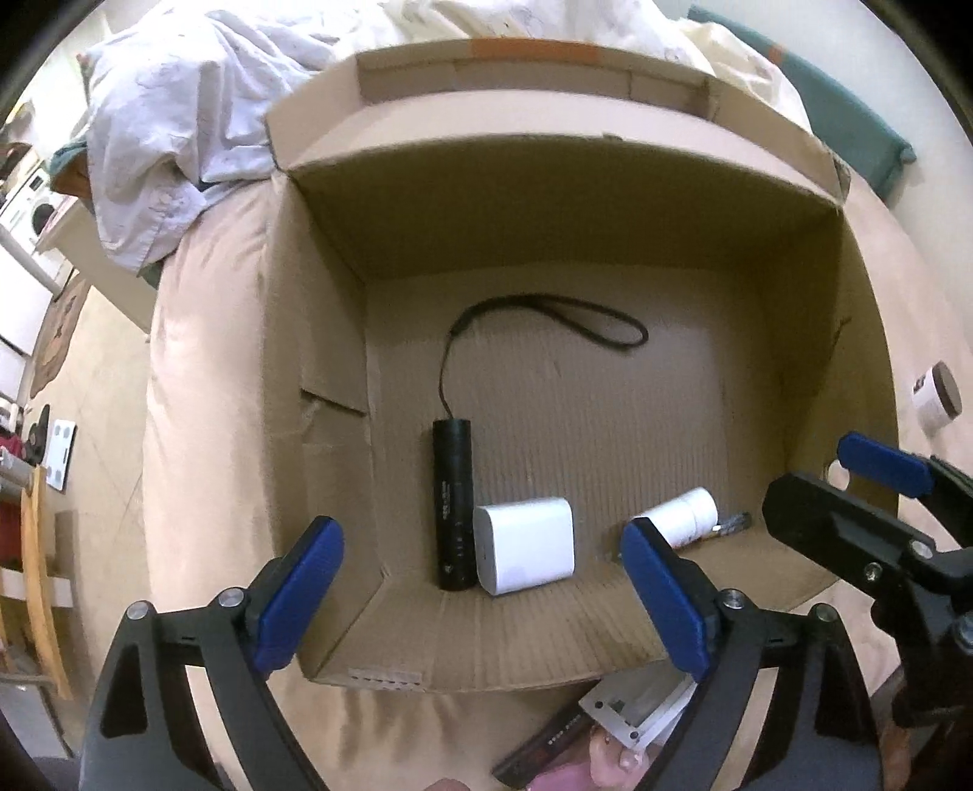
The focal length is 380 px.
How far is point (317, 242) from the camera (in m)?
0.14
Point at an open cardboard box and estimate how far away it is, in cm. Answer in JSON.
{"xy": [317, 390], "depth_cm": 13.5}
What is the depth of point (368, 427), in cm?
19.7
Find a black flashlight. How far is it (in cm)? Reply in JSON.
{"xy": [453, 502], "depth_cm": 17.7}
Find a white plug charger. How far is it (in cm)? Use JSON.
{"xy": [526, 545], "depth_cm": 16.6}
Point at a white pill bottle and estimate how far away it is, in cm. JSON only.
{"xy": [682, 518], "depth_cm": 16.9}
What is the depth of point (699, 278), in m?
0.21
